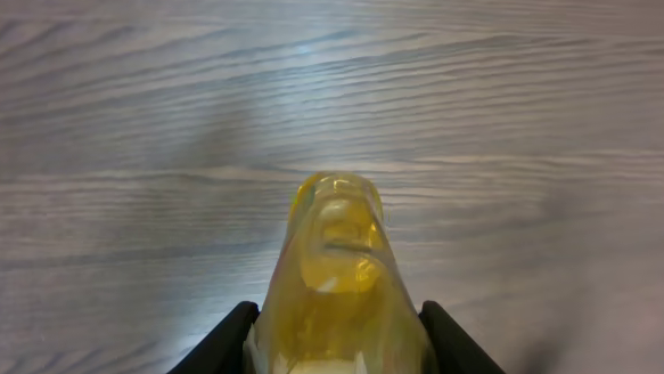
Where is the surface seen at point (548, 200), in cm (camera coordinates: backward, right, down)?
(-41.2, 24.4, 1.5)

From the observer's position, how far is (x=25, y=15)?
287 mm

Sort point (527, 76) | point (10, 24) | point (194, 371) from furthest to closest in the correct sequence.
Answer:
1. point (527, 76)
2. point (10, 24)
3. point (194, 371)

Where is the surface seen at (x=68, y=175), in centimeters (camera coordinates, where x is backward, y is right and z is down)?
(-31.2, -22.2, -1.0)

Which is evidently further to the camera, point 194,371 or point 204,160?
point 204,160

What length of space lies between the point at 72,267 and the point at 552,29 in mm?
515

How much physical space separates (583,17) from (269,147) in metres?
0.350

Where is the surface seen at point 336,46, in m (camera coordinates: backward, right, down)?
(-0.337, 0.004, -0.128)

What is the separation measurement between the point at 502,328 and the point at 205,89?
1.365ft

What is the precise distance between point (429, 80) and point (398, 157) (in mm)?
81

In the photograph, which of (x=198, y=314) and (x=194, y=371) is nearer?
(x=194, y=371)

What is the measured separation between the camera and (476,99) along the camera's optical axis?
373 millimetres

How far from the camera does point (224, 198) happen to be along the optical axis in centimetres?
34.2

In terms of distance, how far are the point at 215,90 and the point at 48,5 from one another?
0.137 meters

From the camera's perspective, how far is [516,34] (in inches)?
14.53

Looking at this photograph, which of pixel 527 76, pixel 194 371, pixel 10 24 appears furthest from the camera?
pixel 527 76

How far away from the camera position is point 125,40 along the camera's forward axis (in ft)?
0.996

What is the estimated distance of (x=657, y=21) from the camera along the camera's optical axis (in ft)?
1.306

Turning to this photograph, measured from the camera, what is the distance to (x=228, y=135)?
332 mm

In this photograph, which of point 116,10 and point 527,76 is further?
point 527,76

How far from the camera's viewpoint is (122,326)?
0.344 m

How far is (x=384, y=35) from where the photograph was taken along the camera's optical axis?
0.344 m

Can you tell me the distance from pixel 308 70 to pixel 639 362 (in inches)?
22.61
